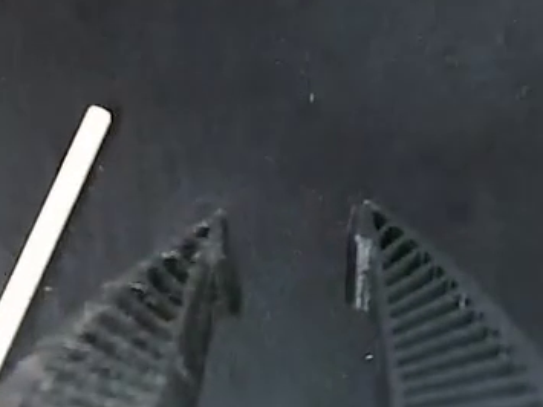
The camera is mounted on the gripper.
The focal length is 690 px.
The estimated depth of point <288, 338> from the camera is 17 cm.
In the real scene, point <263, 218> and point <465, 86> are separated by 6 cm, point to point.
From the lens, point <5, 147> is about 17 cm away.
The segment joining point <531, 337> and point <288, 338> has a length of 6 cm.
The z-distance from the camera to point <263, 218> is 17 cm.
